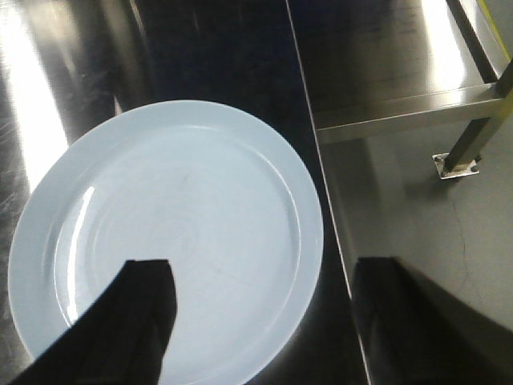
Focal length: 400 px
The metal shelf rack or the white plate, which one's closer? white plate
